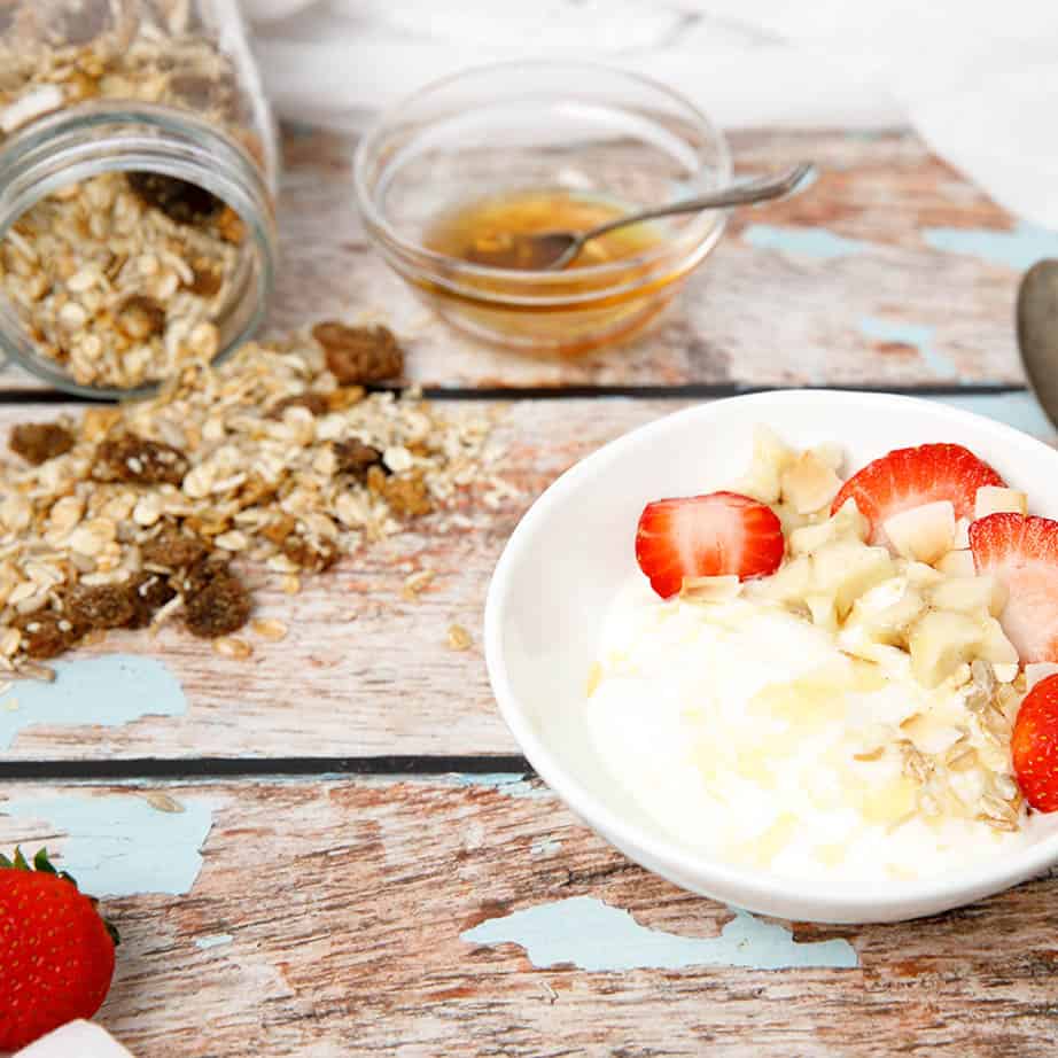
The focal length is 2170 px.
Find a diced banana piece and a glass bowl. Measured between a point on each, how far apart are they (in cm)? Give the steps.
Diced banana piece: pixel (765, 466), depth ≈ 41.6 cm
Glass bowl: pixel (544, 158), depth ≈ 55.6 cm
Difference across the image ≈ 9.3 cm
Depth difference = 55.6 - 41.6 = 14.0 cm
Straight-line distance = sqrt(difference across the image^2 + depth difference^2) = sqrt(9.3^2 + 14.0^2) = 16.8 cm
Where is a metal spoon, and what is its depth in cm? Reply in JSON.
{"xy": [573, 242], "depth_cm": 51.1}
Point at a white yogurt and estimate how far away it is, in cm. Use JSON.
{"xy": [776, 743], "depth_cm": 37.2}
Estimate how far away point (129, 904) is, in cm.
39.2
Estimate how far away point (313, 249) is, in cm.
54.0
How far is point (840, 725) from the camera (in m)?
0.373
